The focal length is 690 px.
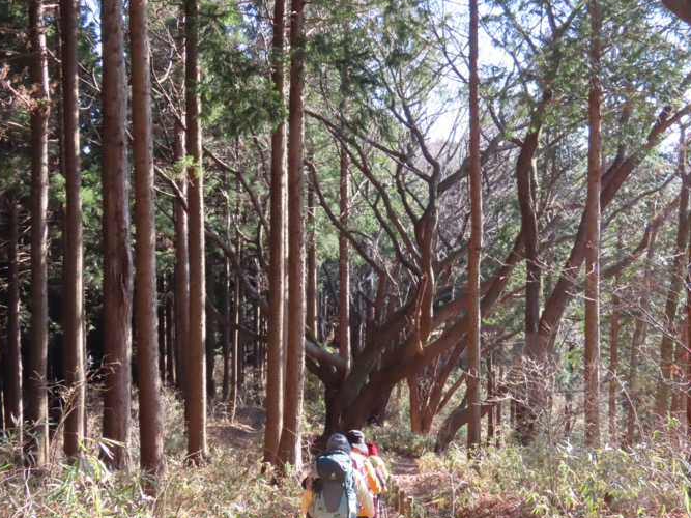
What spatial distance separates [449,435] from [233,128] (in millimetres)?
11035

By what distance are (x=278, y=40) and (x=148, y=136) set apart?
3.82m

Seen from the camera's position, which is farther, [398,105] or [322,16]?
[398,105]

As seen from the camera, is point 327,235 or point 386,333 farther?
point 327,235

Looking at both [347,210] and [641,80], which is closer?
[641,80]

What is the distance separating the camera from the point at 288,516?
8198 mm

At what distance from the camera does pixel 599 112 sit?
502 inches

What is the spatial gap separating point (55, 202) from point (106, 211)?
33.6 feet

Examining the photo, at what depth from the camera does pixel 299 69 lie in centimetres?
1162

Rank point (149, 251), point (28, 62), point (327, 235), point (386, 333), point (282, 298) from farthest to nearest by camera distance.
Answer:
point (327, 235), point (386, 333), point (28, 62), point (282, 298), point (149, 251)

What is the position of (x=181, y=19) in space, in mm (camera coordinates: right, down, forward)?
(-3446, -5051, 14673)

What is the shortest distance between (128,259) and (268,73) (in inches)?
172

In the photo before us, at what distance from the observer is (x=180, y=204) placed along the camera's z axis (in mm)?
14552

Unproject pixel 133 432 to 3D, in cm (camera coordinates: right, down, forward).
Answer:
(-433, 354, 1421)

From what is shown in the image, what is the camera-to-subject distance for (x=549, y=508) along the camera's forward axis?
7648mm

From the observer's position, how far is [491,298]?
17207 mm

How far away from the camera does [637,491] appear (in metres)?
6.95

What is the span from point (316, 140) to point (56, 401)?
10159mm

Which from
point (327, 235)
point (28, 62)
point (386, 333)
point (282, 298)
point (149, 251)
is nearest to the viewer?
point (149, 251)

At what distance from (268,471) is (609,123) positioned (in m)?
9.37

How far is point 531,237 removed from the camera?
15982 millimetres

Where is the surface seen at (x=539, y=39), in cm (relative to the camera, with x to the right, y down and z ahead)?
(402, -454, 1433)

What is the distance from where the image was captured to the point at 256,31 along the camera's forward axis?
16238 mm
